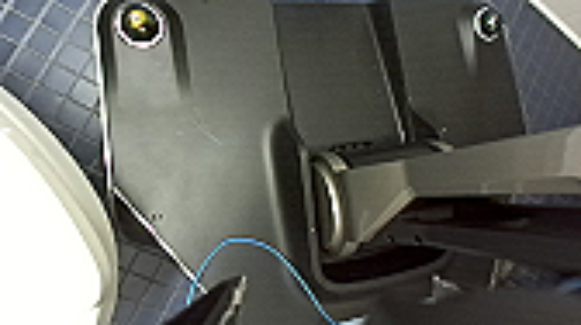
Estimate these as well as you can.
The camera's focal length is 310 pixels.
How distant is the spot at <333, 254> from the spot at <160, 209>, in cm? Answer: 20.5
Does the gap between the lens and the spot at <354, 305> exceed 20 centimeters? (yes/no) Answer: yes
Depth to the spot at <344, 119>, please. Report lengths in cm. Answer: 46.6
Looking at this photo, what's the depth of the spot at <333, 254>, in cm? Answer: 35.0
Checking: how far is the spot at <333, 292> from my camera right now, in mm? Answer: 397
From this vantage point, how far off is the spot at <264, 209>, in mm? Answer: 387
